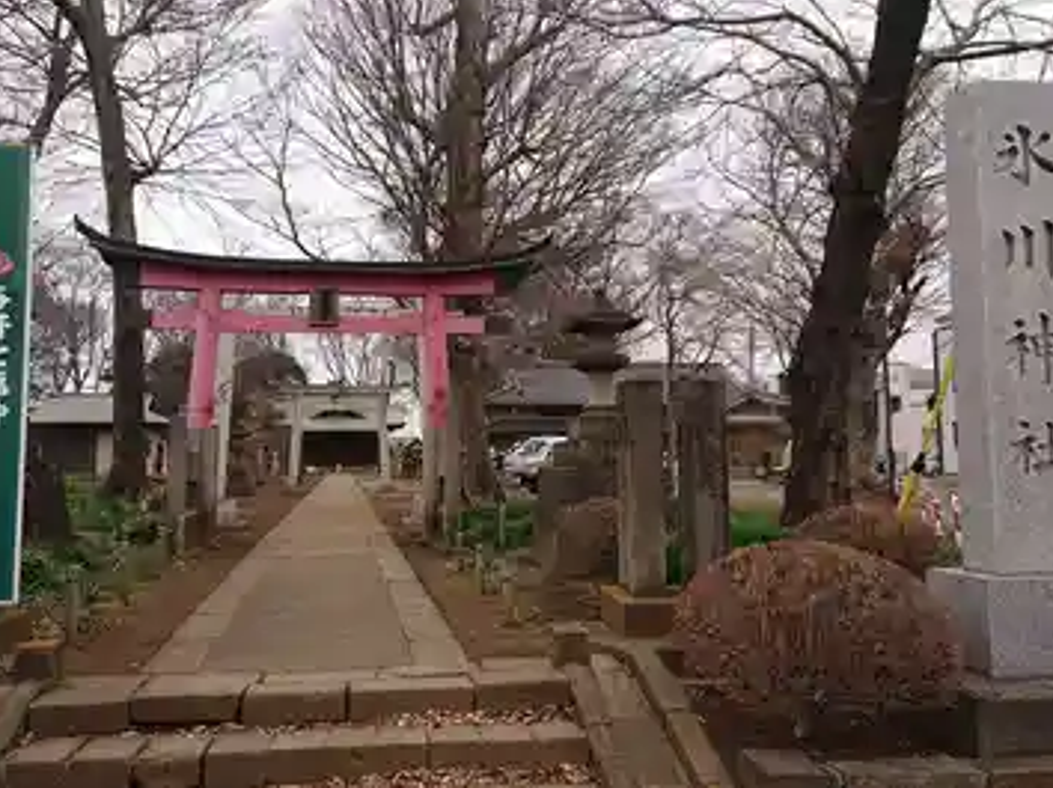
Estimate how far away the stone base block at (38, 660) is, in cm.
670.7
